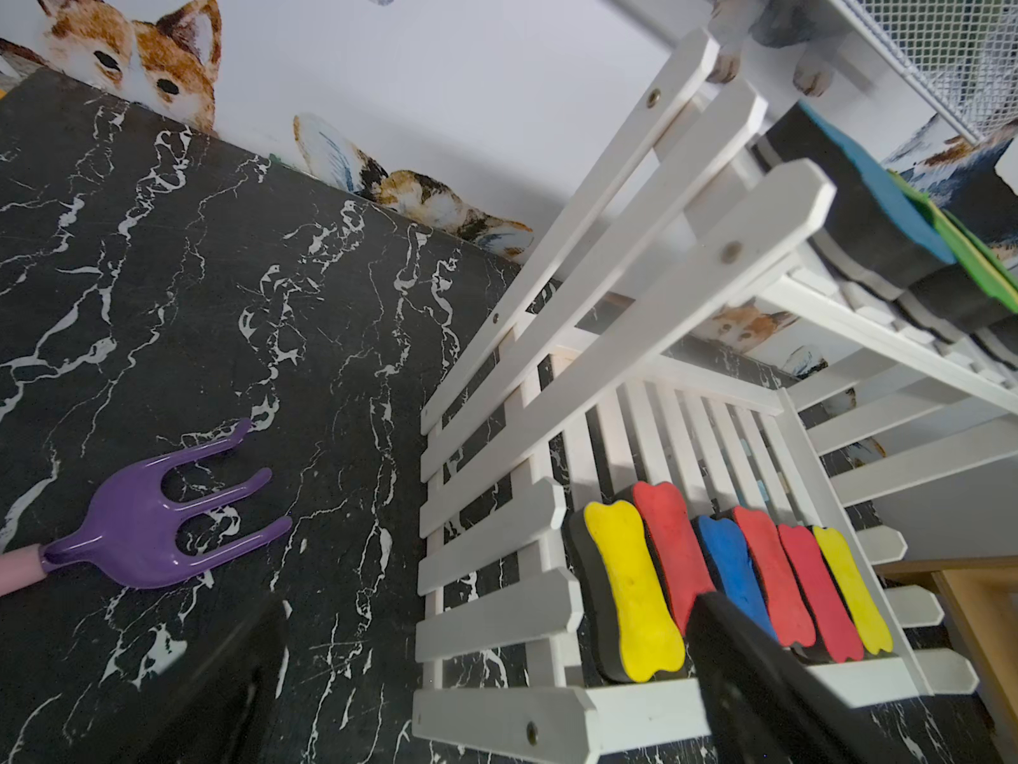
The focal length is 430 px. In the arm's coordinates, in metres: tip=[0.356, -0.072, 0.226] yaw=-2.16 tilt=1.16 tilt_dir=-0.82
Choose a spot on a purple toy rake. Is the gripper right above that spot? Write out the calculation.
Purple toy rake: pixel (123, 539)
Where the gripper would land: (317, 675)
Gap right in the picture ≈ -0.116 m
Gap up in the picture ≈ 0.055 m
Picture right, in the arm's axes = (cos(yaw), sin(yaw)) = (cos(-2.16), sin(-2.16)) = (-0.556, -0.831)
Picture up, in the arm's axes = (-sin(yaw), cos(yaw)) = (0.831, -0.556)
Move = gap right × picture right + gap up × picture up = -0.116 × (-0.556, -0.831) + 0.055 × (0.831, -0.556) = (0.110, 0.066) m
New position = tip + move = (0.356, -0.072) + (0.110, 0.066) = (0.466, -0.006) m
Length of the move = √(0.110² + 0.066²) = 0.128 m
Lined up (within 0.02 m)? 0.128 ≥ 0.02, so no
